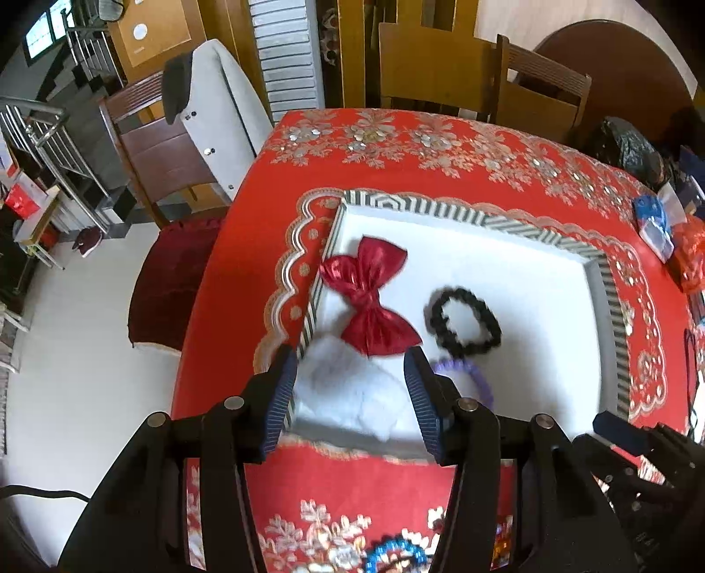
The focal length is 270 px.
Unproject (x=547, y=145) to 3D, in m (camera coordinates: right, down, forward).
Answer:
(0.403, -0.291, 0.385)

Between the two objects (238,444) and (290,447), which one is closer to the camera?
(238,444)

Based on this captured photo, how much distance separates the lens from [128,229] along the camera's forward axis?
4.416ft

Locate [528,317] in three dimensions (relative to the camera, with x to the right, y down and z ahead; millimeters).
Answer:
(177, 29, 224)

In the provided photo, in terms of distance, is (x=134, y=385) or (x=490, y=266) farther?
(x=134, y=385)

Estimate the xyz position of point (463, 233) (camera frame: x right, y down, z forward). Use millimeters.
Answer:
(122, -59, 269)

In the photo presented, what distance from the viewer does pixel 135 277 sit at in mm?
1162

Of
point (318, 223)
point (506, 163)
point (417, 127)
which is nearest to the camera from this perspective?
point (318, 223)

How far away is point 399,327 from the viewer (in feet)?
0.700

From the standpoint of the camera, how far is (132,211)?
1.430m

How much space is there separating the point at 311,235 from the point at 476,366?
0.205 metres

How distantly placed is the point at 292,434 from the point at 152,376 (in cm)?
113.3

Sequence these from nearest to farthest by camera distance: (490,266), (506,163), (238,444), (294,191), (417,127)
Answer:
1. (238,444)
2. (490,266)
3. (294,191)
4. (506,163)
5. (417,127)

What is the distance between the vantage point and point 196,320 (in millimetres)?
239

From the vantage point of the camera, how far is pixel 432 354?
0.215 metres

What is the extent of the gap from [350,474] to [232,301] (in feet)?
0.620

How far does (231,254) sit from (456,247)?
23.8 cm

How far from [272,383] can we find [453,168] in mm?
356

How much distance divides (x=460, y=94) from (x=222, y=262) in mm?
850

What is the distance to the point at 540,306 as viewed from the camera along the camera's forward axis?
0.229 meters

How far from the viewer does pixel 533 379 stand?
0.197 metres

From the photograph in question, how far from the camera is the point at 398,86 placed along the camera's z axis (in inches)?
26.53

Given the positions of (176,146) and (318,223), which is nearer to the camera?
(318,223)
